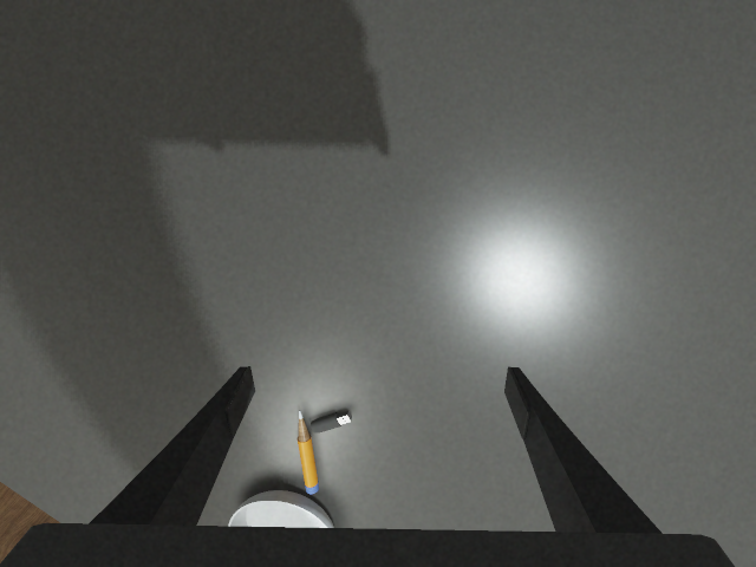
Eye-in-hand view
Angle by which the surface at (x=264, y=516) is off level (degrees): 0
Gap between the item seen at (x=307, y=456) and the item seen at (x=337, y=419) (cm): 0.5
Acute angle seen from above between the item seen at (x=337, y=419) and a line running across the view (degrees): 25
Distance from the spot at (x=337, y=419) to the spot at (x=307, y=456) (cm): 5.4
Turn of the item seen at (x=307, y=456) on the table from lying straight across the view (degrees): 86
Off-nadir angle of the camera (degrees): 22
